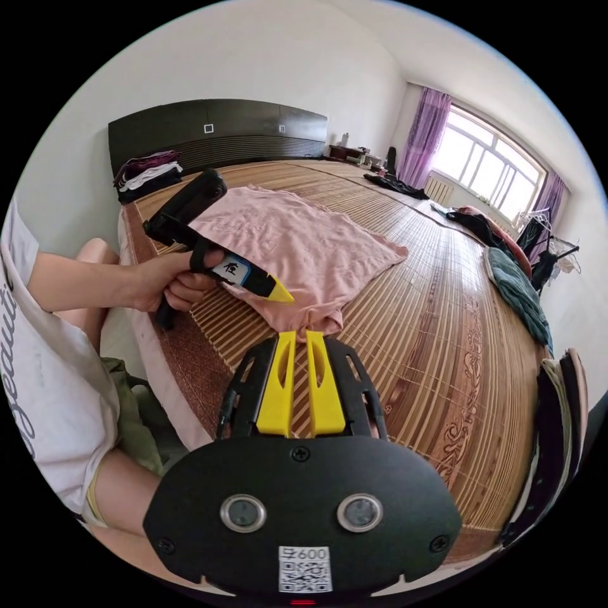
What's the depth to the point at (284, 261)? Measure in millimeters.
323 mm
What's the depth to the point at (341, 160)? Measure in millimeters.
1698 mm
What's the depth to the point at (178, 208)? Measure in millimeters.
158 mm
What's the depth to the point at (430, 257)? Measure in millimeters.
440 mm
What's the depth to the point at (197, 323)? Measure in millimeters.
237 mm
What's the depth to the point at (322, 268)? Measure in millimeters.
320 mm
